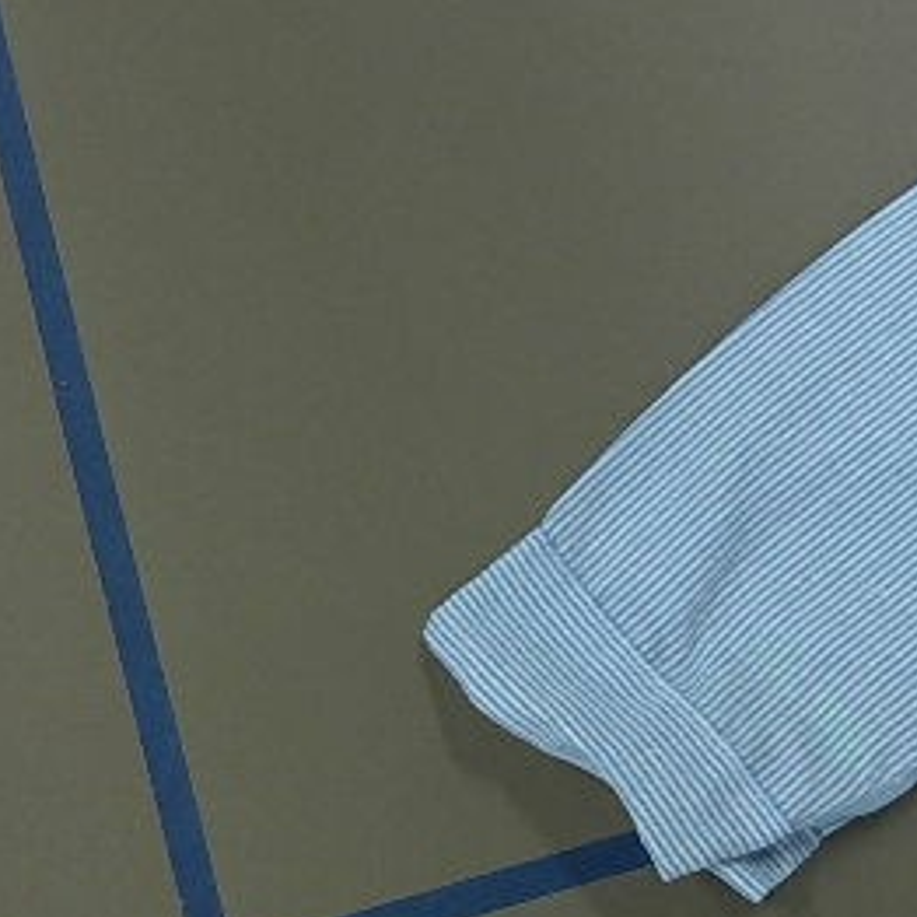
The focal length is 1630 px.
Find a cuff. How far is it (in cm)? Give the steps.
Location: (523, 638)
Edges: (473, 577), (723, 861)
Size in pixels = √((723 - 473)² + (861 - 577)²) = 378 px
Real size ≈ 10.1 cm
Depth = focal length · real size / size in pixels = 1630 · 10.1 / 378 = 43.6 cm
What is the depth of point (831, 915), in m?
0.44
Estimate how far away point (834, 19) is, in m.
0.47
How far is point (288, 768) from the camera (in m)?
0.43
